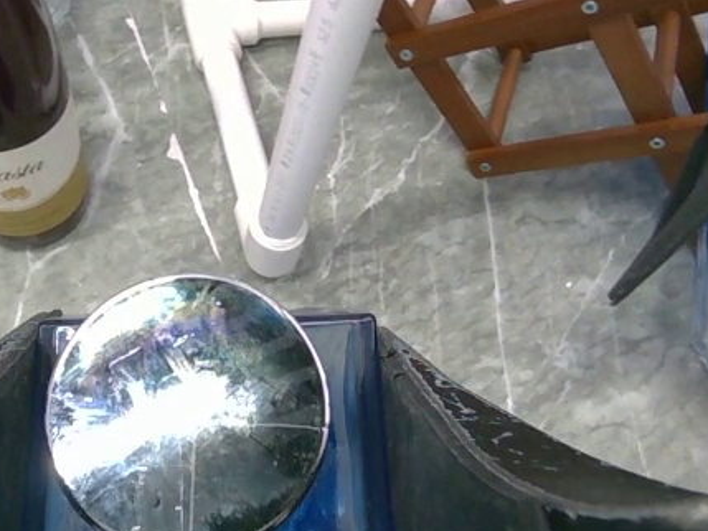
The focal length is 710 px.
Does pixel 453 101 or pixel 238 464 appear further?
pixel 453 101

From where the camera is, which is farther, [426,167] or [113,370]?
[426,167]

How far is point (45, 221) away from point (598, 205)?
36.8 centimetres

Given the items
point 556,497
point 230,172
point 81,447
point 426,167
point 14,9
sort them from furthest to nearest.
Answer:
point 426,167 > point 230,172 > point 14,9 > point 81,447 > point 556,497

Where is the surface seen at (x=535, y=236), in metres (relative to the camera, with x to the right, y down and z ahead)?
(0.118, -0.019, 0.496)

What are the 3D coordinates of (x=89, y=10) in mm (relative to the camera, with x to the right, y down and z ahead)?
(-197, -191, 506)

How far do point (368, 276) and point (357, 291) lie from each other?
13mm

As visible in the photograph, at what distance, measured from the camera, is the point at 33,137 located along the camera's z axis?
32.7 centimetres

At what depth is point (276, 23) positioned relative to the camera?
0.507m

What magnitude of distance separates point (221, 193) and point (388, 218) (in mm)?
111

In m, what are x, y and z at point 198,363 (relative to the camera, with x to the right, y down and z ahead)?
(-0.024, 0.015, 0.110)

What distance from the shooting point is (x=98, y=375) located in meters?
0.106

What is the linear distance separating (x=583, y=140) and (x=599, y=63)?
16.2 centimetres

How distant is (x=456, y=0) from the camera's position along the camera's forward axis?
507mm

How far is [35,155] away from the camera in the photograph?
336 mm

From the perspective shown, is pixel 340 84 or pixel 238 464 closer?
pixel 238 464

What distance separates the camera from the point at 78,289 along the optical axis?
0.406m

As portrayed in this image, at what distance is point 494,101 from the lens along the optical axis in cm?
52.2

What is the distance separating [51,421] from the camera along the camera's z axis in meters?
0.103

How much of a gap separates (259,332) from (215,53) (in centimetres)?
40.2

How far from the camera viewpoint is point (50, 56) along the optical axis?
12.33 inches

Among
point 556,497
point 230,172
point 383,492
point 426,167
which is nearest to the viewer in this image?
point 556,497

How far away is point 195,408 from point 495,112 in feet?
1.450
